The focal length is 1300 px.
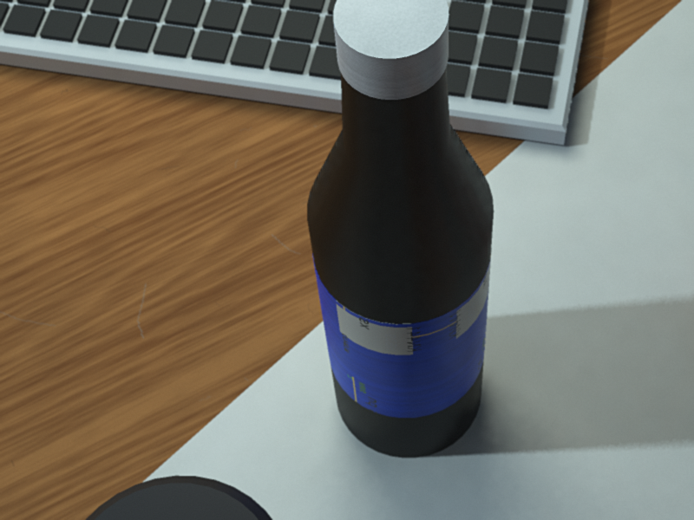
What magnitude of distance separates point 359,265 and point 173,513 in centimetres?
9.5

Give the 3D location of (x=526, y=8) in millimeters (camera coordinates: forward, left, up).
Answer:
(619, -85, 120)

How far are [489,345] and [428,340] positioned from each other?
0.115 meters

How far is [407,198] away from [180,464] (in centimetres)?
19.6

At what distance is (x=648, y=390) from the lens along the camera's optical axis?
1.740 feet

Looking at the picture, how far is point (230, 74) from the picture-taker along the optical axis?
609 mm

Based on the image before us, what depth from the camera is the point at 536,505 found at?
508mm

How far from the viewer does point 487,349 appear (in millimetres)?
544

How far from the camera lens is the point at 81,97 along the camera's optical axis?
62.6 cm

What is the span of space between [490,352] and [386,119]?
210 millimetres

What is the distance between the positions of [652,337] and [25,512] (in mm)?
265

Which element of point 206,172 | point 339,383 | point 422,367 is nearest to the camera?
point 422,367

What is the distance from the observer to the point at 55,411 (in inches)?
21.34

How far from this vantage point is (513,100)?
588mm

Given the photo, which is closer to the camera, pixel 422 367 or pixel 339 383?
pixel 422 367

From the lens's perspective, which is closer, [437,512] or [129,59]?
[437,512]

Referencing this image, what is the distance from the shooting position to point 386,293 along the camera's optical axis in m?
0.406

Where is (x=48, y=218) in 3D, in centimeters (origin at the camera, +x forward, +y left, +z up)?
(59.1, 13.5, 1.9)

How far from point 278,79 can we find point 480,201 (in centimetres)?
22.5

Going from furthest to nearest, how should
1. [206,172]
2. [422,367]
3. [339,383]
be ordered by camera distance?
[206,172] → [339,383] → [422,367]

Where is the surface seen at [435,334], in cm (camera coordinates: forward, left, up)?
(43.3, -3.0, -2.5)

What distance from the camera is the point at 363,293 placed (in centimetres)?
41.1
